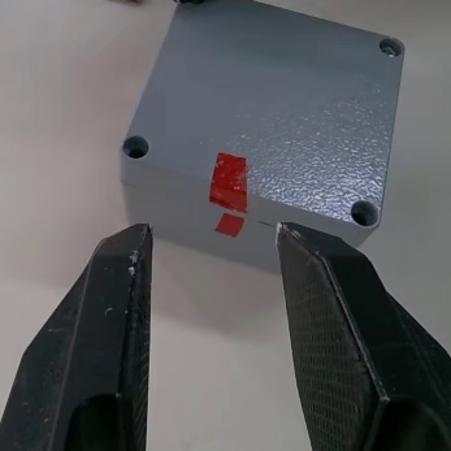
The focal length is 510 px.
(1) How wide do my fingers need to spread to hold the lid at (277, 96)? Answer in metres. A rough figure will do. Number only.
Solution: 0.08
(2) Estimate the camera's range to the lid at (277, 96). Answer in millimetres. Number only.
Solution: 161
